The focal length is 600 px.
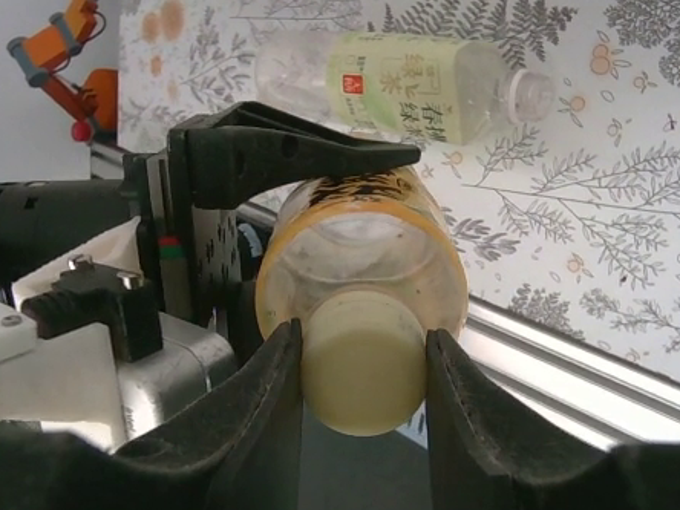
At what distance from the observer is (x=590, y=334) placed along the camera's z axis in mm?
361

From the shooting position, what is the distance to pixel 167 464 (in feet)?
0.224

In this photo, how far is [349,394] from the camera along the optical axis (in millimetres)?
138

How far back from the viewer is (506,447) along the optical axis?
0.246 feet

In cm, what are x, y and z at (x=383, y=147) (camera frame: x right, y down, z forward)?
(1.7, -4.1, 23.3)

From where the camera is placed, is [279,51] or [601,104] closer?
[601,104]

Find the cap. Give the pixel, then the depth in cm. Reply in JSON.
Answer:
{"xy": [359, 379], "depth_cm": 13.7}

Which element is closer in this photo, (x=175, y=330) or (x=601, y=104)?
(x=175, y=330)

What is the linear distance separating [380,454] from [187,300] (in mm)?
363

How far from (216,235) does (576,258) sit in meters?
0.244

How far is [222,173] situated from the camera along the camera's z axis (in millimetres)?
171

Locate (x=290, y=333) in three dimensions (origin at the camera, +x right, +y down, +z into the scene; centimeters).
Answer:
(-1.1, 1.8, 13.6)

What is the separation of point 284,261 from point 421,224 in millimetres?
41

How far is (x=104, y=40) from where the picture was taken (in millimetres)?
739

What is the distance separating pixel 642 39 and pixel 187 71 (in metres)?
0.429

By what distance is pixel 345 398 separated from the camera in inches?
5.45

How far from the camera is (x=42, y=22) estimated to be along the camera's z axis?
0.684m
